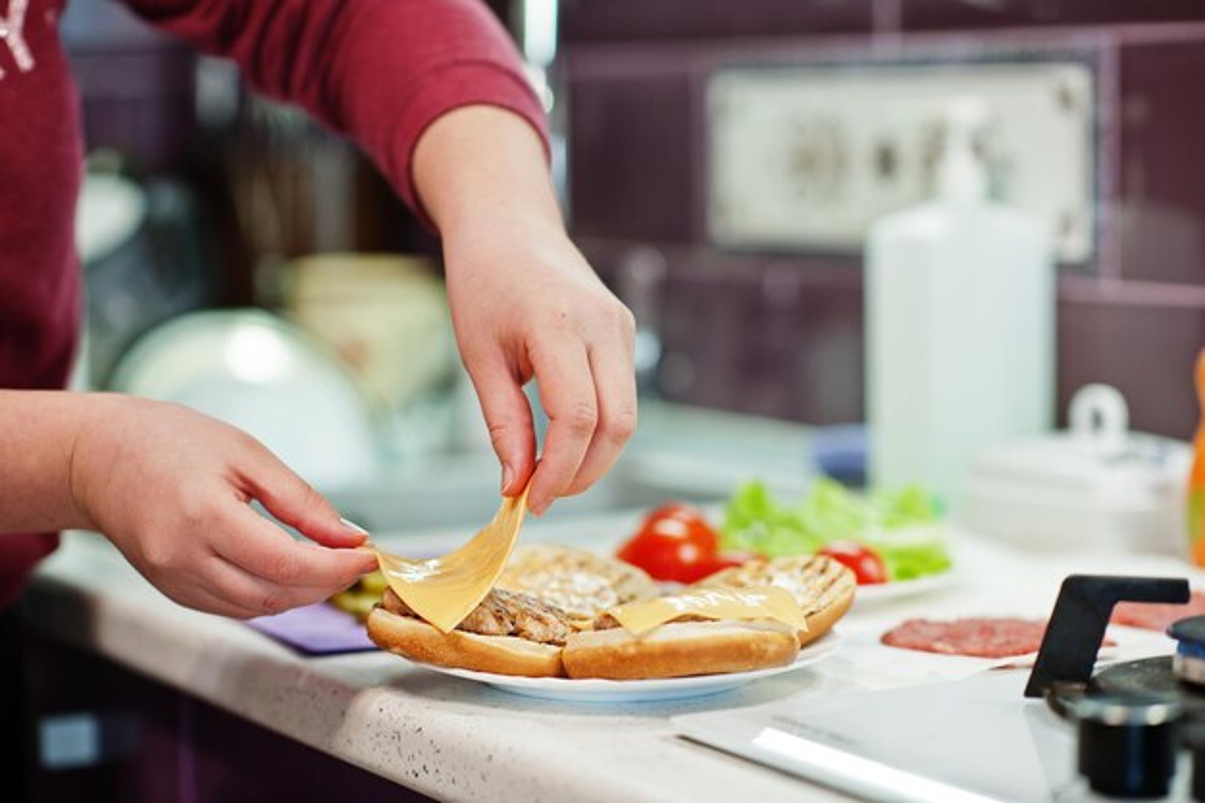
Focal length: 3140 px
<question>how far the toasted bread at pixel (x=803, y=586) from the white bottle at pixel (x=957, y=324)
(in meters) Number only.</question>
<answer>0.545</answer>
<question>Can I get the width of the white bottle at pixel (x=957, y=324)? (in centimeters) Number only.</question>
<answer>12.9</answer>
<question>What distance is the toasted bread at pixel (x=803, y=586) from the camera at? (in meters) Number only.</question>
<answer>1.655</answer>
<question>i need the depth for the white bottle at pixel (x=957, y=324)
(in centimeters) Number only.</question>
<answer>216.0</answer>
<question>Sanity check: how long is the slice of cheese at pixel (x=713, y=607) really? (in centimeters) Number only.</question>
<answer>9.2</answer>
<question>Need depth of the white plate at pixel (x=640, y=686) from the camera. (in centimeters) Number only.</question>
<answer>151.9</answer>
